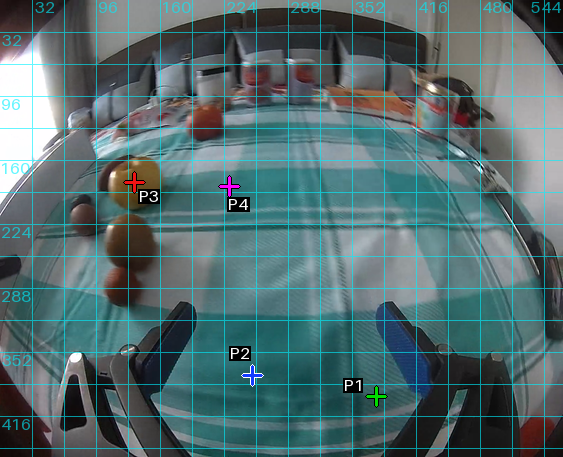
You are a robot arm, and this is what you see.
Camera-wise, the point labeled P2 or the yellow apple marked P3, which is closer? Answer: The point labeled P2
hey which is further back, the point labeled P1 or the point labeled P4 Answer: The point labeled P4
